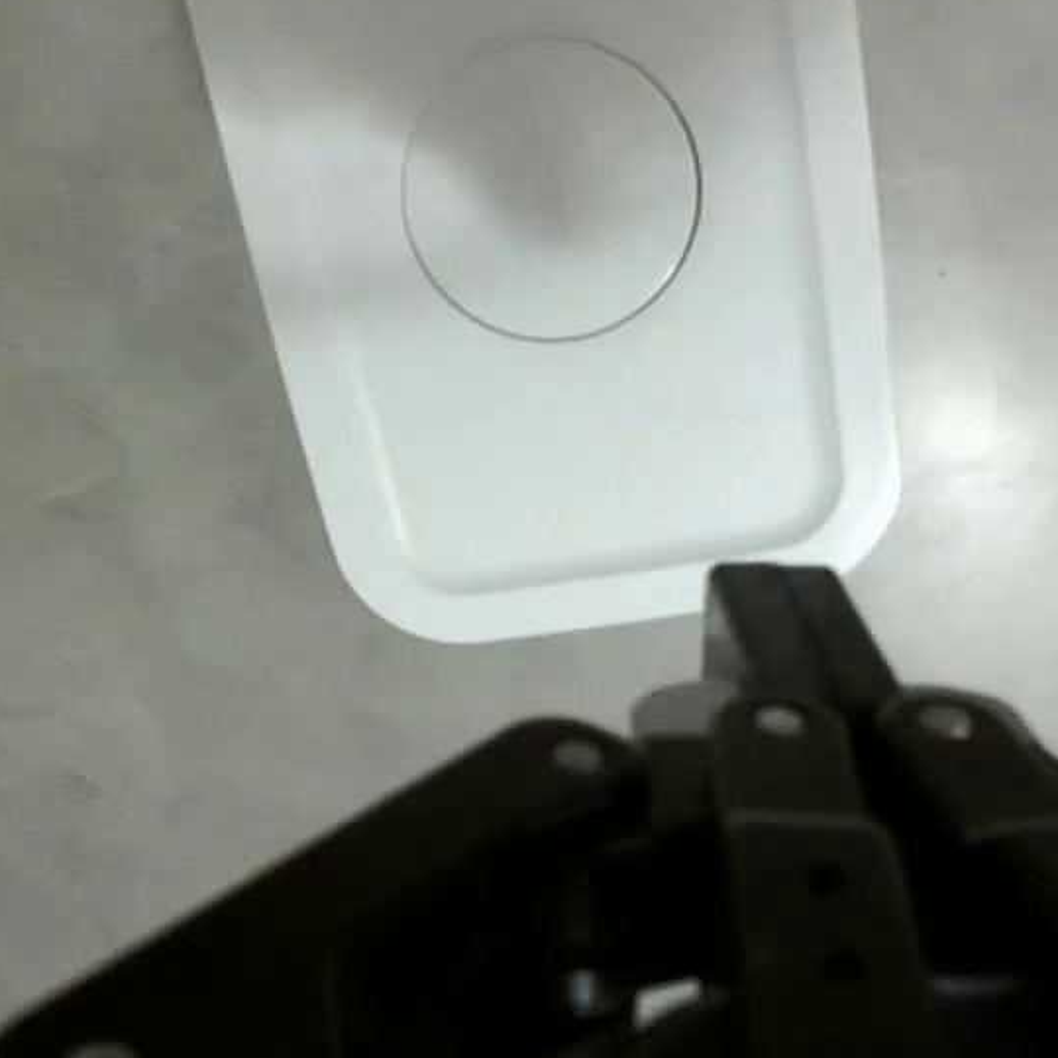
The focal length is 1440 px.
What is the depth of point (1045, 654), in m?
0.45
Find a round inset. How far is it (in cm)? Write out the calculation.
Pixel: (548, 156)
Edge pixels: (551, 40), (551, 340)
Size in pixels = 340 − 40 = 300 px
Actual size ≈ 5.0 cm
Depth = focal length × actual size ÷ size in pixels = 1440 × 5.0 ÷ 300 = 24.0 cm
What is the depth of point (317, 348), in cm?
26.1
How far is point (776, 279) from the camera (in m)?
0.25
